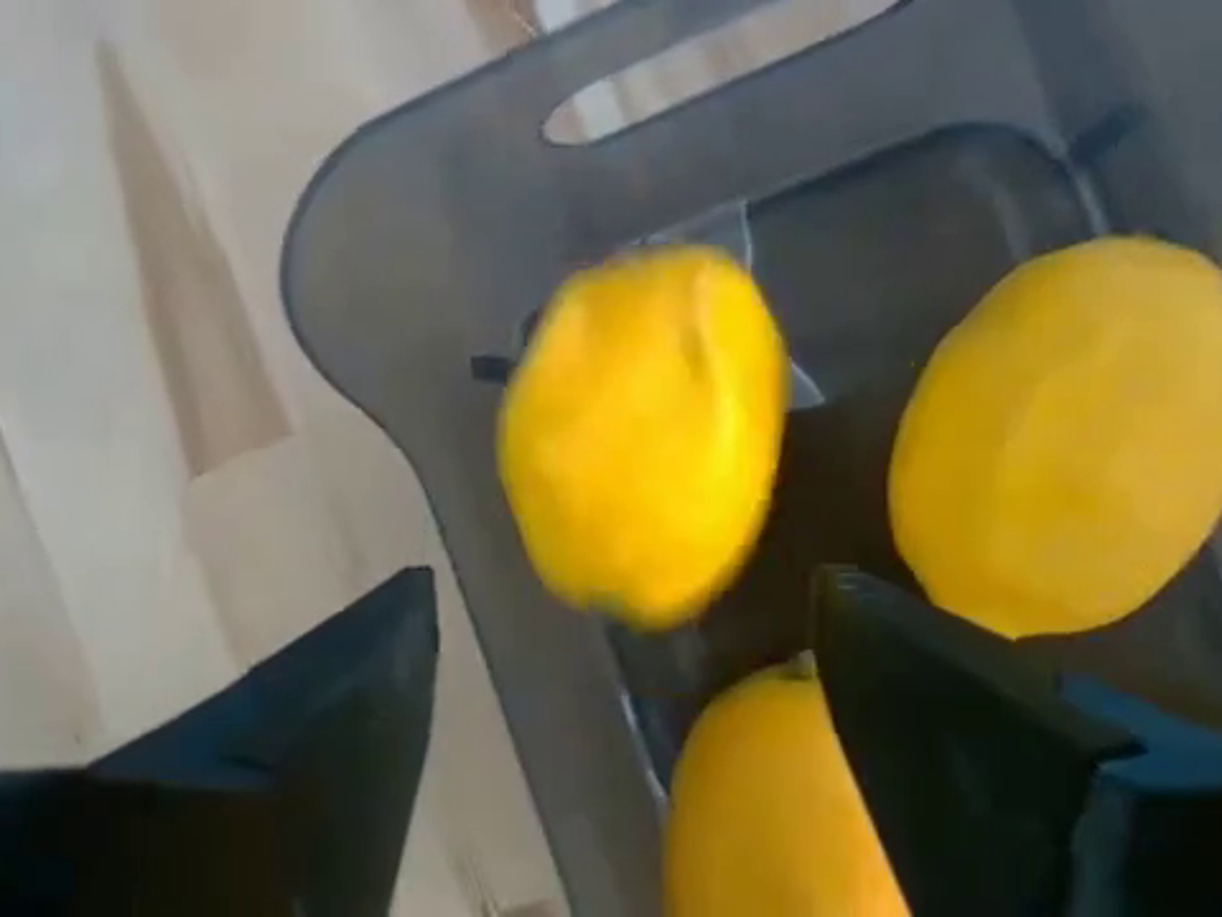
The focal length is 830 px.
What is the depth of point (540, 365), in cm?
13.3
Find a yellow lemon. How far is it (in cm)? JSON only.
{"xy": [1075, 447], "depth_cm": 12.2}
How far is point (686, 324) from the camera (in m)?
0.125
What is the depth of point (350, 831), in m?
0.071
